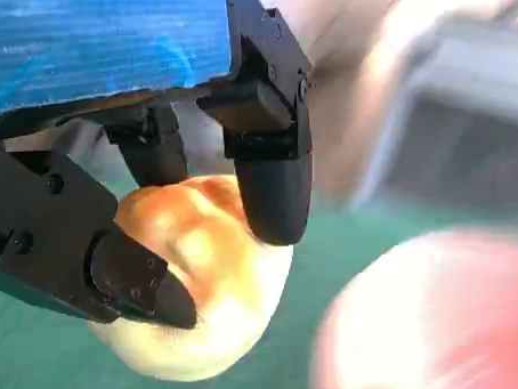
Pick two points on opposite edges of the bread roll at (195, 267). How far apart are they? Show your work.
Real span ≈ 6.9 cm
Opposite edges: (168, 380), (219, 174)
Span in pixels = √((219 − 168)² + (380 − 174)²) = 212 px
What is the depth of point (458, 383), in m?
0.243
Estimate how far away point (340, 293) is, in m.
0.326
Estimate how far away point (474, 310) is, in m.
0.248
